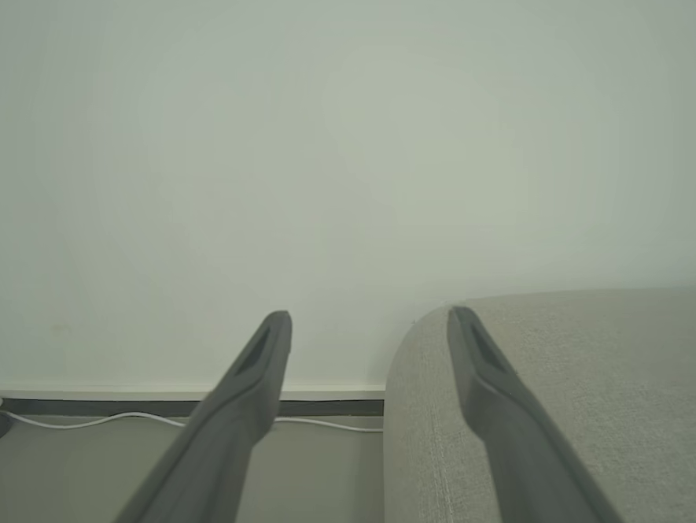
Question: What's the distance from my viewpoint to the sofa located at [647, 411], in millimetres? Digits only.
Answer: 246

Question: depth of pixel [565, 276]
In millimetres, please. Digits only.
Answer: 566

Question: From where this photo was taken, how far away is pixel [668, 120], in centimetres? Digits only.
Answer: 45.3

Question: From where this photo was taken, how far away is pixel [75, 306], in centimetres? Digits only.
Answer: 65.5

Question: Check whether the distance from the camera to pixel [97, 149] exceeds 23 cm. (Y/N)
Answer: Y.

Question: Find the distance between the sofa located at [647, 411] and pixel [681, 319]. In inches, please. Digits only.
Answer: 5.8

